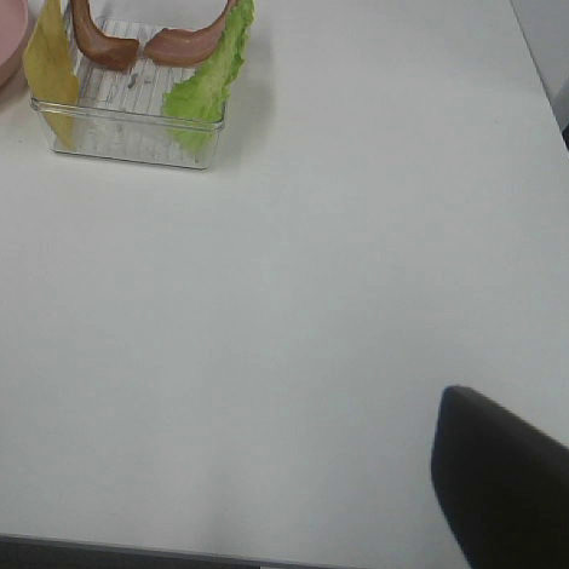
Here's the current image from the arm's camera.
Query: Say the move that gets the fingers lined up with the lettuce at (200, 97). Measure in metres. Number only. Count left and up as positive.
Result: (0.001, 0.032)
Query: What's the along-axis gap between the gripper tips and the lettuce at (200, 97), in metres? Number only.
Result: 0.342
